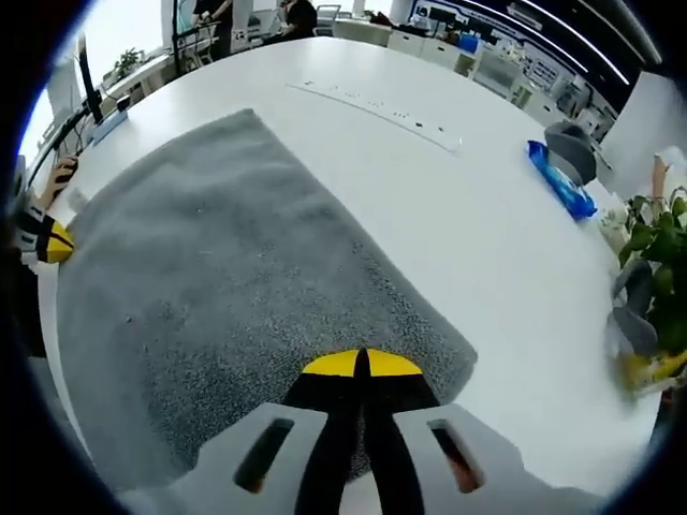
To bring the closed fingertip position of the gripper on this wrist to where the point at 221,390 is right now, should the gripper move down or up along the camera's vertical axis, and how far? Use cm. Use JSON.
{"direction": "down", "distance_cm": 2.2}

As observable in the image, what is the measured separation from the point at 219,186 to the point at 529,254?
0.295 meters

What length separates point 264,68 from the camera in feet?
1.148

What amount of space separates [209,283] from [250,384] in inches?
2.63

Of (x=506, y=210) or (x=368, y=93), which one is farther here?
(x=368, y=93)

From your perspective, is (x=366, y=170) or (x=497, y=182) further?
(x=497, y=182)

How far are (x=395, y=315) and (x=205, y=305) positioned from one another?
11.5 cm

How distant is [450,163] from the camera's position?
0.747 feet

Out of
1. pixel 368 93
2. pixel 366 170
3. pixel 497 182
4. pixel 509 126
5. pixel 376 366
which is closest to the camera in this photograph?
pixel 376 366

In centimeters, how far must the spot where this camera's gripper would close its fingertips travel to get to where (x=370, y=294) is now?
3.0

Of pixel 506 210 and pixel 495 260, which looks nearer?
pixel 495 260

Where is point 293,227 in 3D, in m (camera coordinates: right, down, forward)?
(-0.042, -0.015, 0.150)

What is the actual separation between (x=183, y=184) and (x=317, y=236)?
0.463 ft

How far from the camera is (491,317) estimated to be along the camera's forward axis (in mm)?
144

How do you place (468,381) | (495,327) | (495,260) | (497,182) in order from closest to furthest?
(468,381)
(495,327)
(495,260)
(497,182)

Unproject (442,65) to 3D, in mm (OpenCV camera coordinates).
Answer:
(896, -1900, 1629)

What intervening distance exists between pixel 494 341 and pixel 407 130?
248 mm

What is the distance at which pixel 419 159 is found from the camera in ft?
0.722

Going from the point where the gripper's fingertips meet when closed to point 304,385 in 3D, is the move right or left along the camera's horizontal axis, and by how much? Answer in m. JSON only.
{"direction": "left", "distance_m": 0.031}

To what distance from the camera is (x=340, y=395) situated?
0.229 feet

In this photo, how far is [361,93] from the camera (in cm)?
29.4

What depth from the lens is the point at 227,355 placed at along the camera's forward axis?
0.102 meters

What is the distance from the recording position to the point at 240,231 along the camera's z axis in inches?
5.60

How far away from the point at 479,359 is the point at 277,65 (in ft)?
1.966

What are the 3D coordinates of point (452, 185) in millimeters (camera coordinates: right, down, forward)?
(98, -66, 208)

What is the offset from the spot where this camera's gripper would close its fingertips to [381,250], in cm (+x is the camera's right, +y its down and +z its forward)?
(0.7, -5.5, 2.8)

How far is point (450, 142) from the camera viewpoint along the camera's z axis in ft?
0.834
